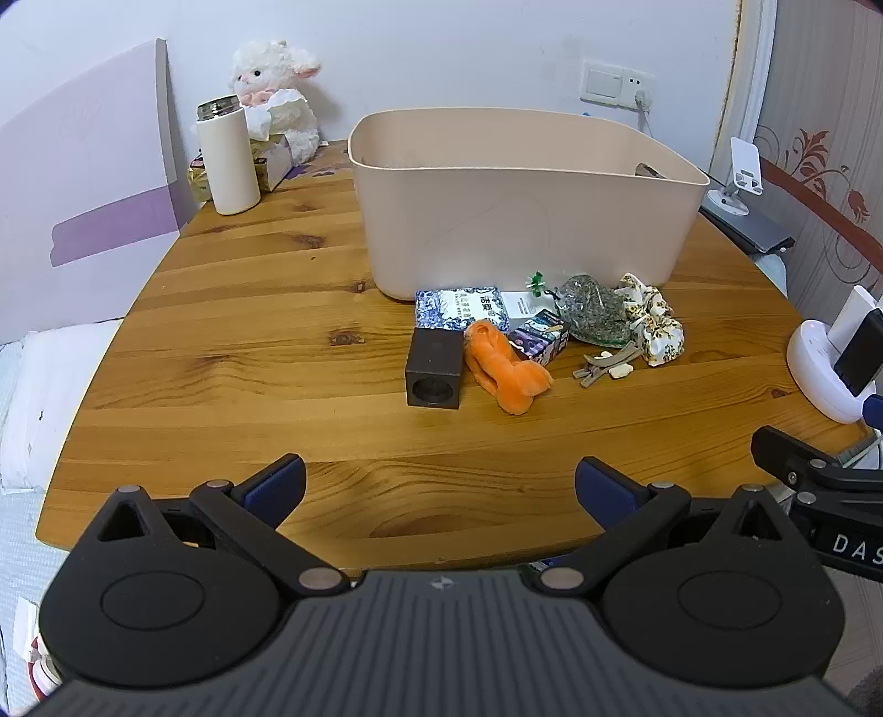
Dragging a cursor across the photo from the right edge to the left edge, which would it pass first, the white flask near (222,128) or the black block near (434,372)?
The black block.
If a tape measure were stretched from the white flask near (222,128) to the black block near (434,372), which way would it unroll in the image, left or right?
Right.
